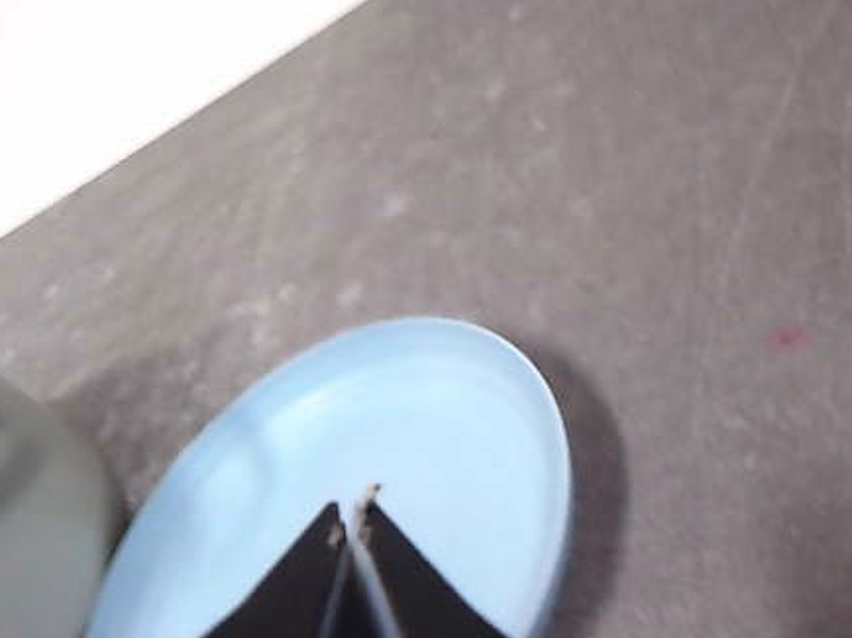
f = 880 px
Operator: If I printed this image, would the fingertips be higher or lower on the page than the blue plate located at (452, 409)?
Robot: The fingertips are lower in the image.
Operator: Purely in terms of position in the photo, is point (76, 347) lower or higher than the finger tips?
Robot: Point (76, 347) is higher in the photo.
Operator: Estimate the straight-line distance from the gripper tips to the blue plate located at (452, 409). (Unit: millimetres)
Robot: The fingertips are 204 millimetres from the blue plate located at (452, 409).
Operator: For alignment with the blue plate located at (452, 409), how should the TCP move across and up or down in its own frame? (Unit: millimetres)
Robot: In the gripper's frame, pointing the fingers straight at the blue plate located at (452, 409) calls for a shift of 39 millimetres right and 68 millimetres down.
